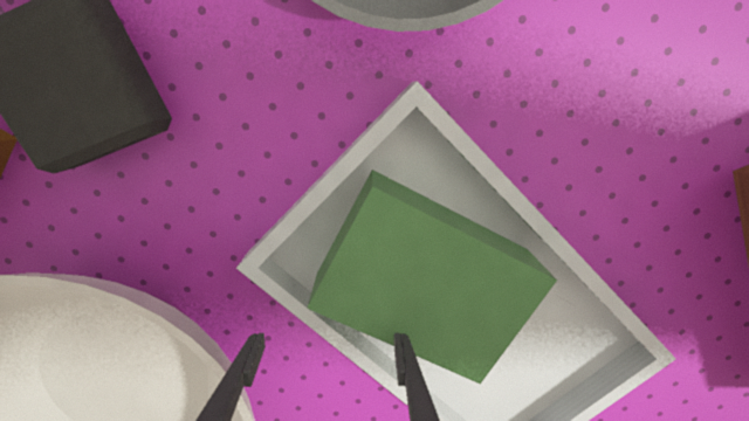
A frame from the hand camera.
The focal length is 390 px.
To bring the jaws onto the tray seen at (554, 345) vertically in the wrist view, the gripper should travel 2.4 centimeters down.
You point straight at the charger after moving 7.0 centimeters left and 7.7 centimeters up.
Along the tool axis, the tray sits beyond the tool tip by 2.4 centimeters.
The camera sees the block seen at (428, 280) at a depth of 12.1 centimeters.
